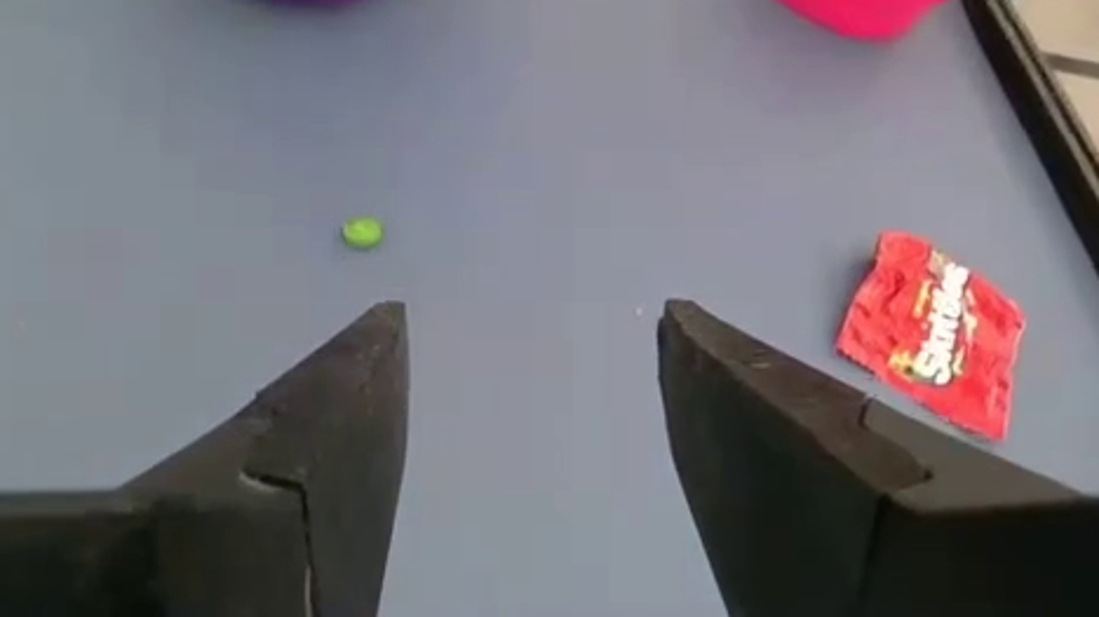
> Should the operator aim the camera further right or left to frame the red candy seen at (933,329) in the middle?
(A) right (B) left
(A)
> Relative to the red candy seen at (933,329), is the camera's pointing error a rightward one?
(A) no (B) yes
(A)
